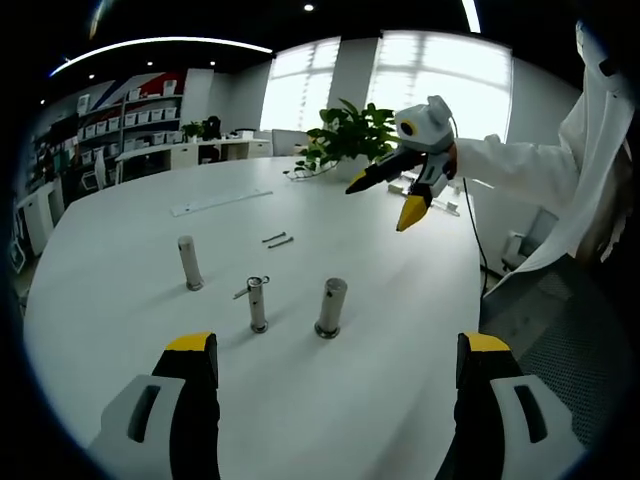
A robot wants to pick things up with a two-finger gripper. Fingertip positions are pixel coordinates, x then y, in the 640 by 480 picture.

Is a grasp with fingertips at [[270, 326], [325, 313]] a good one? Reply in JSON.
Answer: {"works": false, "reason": "misses"}

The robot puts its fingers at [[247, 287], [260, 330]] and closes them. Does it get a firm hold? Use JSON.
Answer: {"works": true}

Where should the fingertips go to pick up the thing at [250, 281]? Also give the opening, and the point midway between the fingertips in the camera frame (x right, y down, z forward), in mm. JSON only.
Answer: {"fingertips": [[216, 305], [286, 308]], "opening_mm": 68, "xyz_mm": [-76, 59, 179]}

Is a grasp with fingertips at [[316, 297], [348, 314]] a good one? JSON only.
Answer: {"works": true}

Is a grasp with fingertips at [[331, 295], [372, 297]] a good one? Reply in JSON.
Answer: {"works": false, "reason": "finger_hits_object"}

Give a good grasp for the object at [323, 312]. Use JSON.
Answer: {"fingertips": [[307, 308], [353, 309]]}

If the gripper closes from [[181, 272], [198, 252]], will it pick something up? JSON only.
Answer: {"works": true}

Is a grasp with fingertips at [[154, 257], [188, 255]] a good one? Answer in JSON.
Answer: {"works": false, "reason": "finger_hits_object"}

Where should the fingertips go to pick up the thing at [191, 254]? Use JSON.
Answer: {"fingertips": [[174, 266], [204, 258]]}

